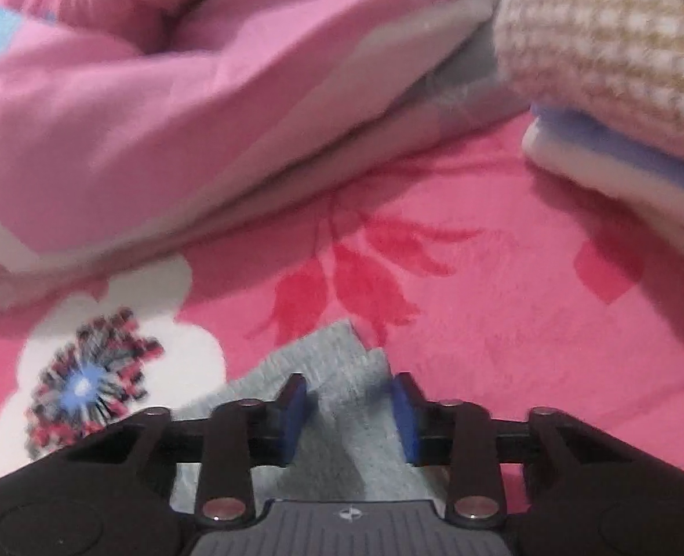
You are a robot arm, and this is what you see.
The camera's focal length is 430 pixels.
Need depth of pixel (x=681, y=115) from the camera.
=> 102 millimeters
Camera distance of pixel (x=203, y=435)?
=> 86 millimeters
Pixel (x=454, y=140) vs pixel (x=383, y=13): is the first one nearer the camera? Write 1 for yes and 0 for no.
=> 0
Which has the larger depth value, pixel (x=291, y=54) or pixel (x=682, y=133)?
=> Pixel (x=291, y=54)
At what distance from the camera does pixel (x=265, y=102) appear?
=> 235 millimeters
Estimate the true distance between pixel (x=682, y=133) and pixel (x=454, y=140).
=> 209 millimeters
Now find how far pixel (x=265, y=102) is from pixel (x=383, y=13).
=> 101 millimeters
